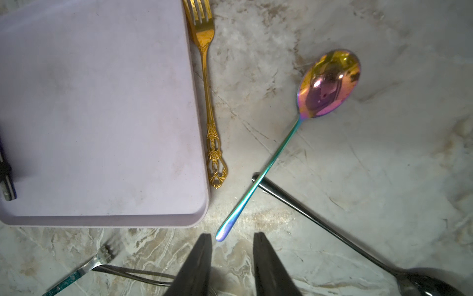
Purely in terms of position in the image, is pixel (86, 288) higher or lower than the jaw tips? Lower
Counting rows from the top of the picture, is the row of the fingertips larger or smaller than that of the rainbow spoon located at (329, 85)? Larger
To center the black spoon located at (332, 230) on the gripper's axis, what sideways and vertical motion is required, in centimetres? 9.6 centimeters to the right / 5.1 centimeters down
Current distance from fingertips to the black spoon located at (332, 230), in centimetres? 11.9 centimeters
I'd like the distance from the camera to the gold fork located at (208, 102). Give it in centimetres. 17.2 centimeters
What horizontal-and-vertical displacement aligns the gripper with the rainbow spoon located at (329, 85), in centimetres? 7.3 centimeters to the right / 7.0 centimeters up
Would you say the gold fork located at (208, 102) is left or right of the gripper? Left
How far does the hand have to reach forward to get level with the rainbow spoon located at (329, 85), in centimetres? 7.2 centimeters
